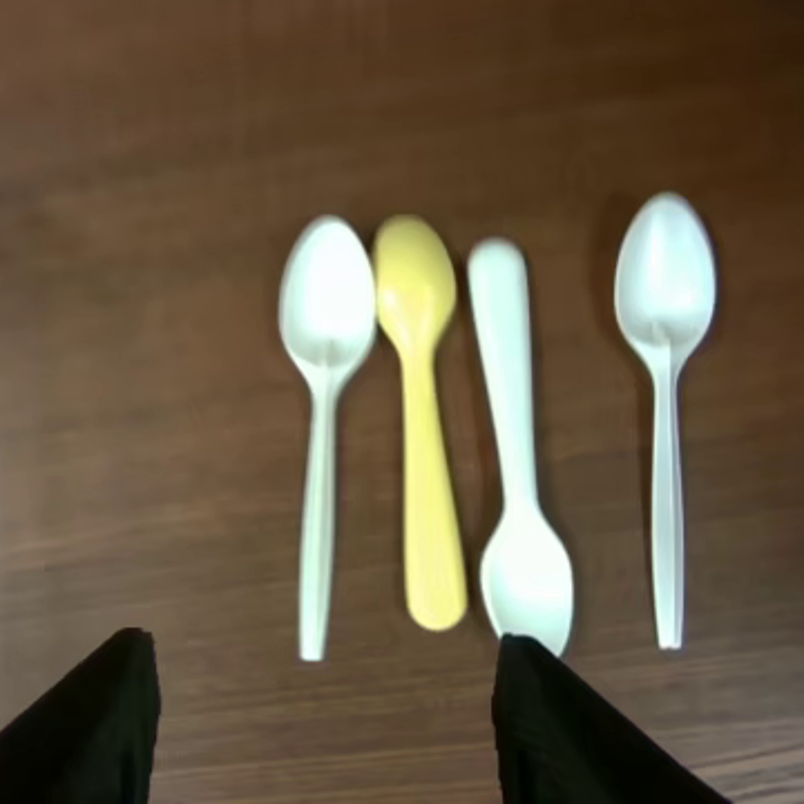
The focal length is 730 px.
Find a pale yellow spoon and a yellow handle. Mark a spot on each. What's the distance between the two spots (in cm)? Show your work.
Pale yellow spoon: at (412, 257), depth: about 27.9 cm
Yellow handle: at (432, 525), depth: about 27.1 cm
Difference in the image plane: about 10.2 cm
Depth difference = 27.9 - 27.1 = 0.8 cm
Total distance = sqrt(difference in the image plane^2 + depth difference^2) = sqrt(10.2^2 + 0.8^2) = 10.2 cm
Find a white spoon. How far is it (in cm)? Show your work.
Position in the image: (666, 289)
Edge pixels: (664, 195), (664, 648)
Size in the image = 648 - 195 = 453 px
True size: about 16.9 cm
Depth = focal length * true size / size in the image = 730 * 16.9 / 453 = 27.2 cm
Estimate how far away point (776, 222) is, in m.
0.284
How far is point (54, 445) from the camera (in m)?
0.291
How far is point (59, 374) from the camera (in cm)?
29.4
